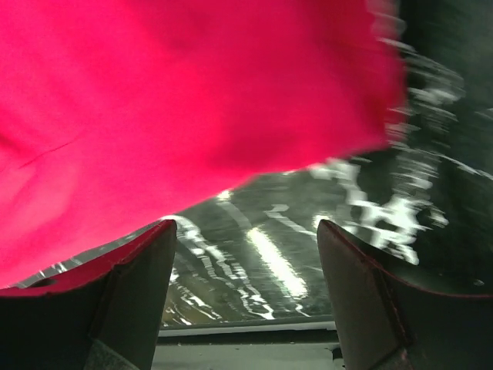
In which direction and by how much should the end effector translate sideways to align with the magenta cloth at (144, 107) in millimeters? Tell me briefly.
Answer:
Approximately 54mm to the left.
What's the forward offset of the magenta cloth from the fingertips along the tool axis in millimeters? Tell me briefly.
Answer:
Around 55mm forward.
